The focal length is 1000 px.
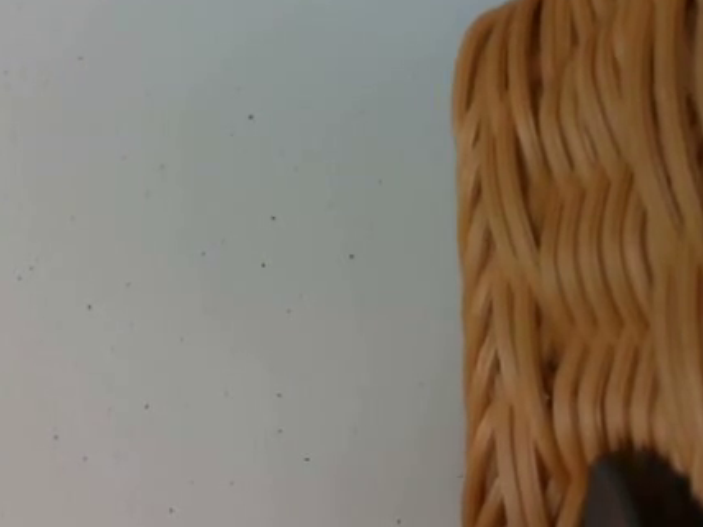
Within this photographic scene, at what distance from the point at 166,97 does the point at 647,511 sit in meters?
0.176

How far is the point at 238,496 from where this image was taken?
0.244 meters

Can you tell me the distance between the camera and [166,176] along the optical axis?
24.5cm

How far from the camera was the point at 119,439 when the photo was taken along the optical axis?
9.18 inches

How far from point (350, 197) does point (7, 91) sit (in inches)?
3.35

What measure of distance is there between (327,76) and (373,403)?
0.081 meters

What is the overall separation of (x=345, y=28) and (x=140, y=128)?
57 mm

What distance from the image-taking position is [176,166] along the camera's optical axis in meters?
0.246

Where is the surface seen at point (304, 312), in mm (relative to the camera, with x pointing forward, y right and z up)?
(245, -11, -12)

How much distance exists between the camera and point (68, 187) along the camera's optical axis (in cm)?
23.8

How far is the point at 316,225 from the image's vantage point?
24.6cm

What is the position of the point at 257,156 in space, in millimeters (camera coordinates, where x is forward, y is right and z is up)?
(246, -23, 26)

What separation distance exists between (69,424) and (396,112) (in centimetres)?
10.7

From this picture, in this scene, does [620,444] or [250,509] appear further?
[250,509]

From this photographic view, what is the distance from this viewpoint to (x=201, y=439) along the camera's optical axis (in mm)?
242

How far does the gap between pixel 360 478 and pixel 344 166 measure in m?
0.076

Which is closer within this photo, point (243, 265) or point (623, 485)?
point (623, 485)

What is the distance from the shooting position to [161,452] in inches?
9.33

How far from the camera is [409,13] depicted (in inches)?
9.95

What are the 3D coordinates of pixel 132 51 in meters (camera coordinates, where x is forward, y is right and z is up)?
(0.248, -0.054, 0.053)
